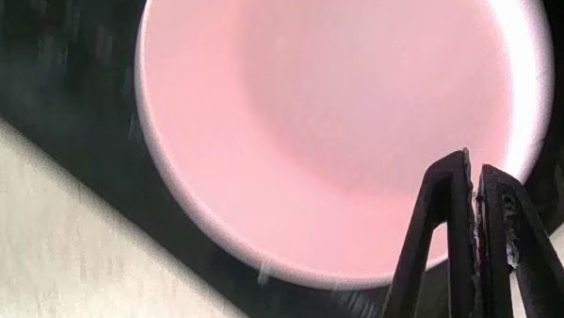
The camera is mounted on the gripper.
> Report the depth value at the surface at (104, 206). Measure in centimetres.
Approx. 27.9 cm
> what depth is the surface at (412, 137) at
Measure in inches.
Approx. 8.3 in
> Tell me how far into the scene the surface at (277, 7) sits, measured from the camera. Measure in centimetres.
Approx. 20.7 cm
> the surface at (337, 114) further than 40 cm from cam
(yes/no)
No
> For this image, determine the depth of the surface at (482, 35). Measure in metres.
Approx. 0.197 m
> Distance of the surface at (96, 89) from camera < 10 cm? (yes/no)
No
